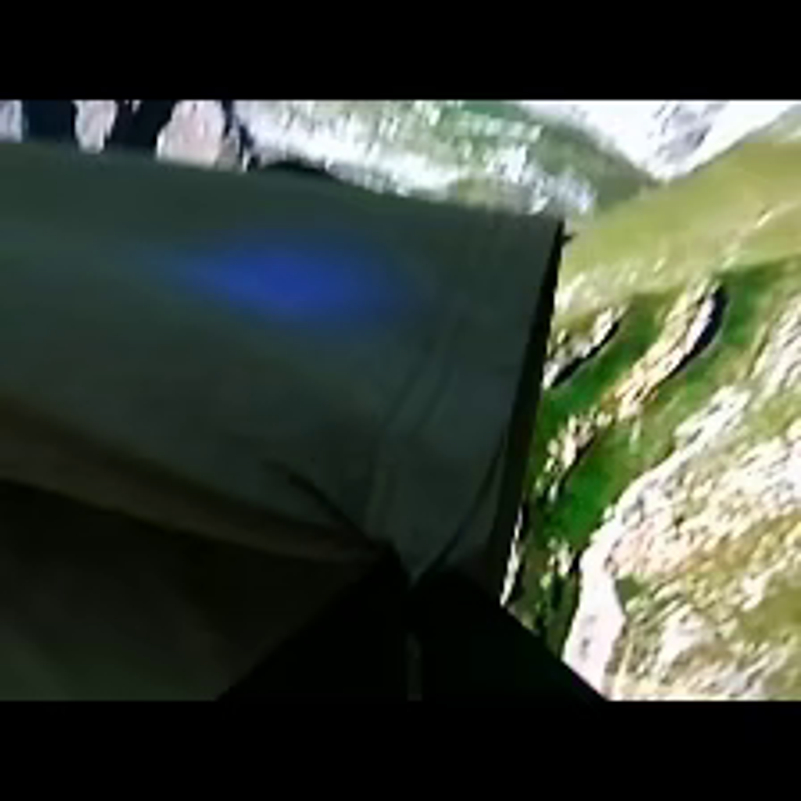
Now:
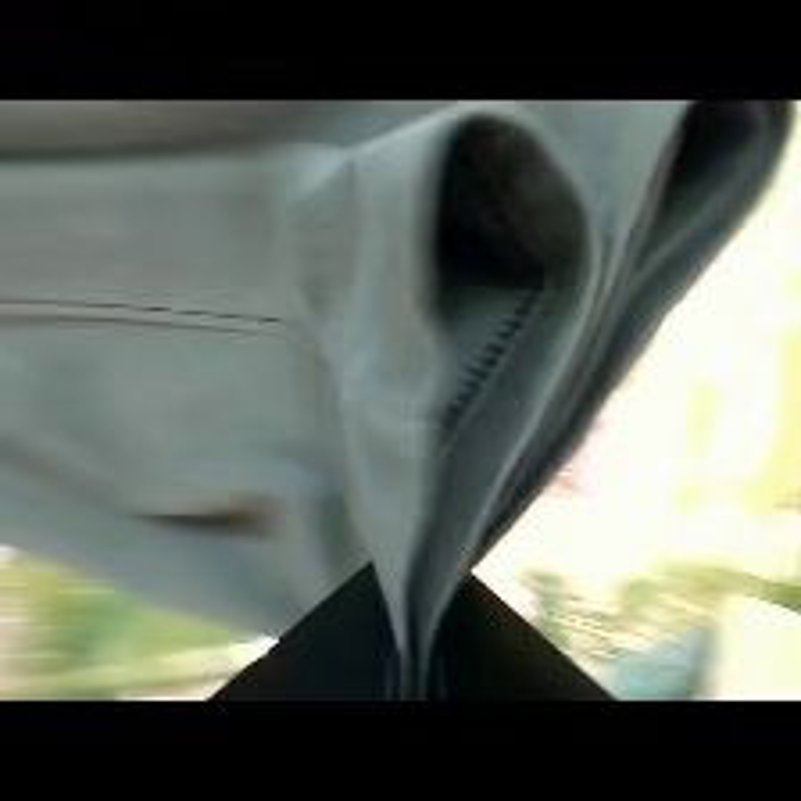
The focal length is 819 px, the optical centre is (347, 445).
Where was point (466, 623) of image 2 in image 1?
on the gripper
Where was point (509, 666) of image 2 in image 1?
on the gripper
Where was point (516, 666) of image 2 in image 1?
on the gripper
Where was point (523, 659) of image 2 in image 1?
on the gripper
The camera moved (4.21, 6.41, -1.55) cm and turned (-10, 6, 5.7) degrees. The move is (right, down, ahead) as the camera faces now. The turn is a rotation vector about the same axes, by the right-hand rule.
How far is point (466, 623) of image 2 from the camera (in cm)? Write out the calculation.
Match in image 1: it moves with the camera, so can't triangulate
Depth by eye ≈ 12.6 cm
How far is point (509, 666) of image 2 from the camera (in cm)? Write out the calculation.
Match in image 1: it moves with the camera, so can't triangulate
Depth by eye ≈ 11.2 cm
